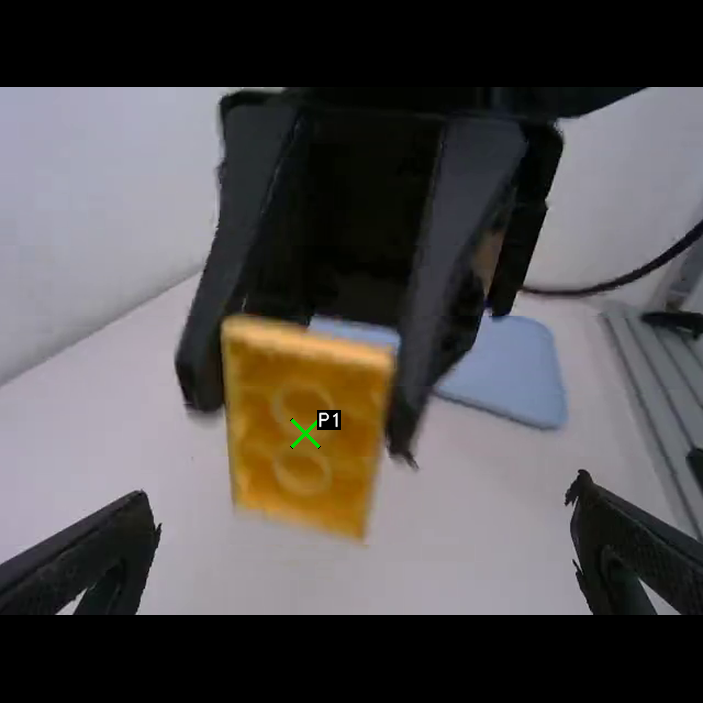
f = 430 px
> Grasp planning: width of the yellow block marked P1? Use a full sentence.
Side to side, the width of the yellow block marked P1 is about 2.9 cm.
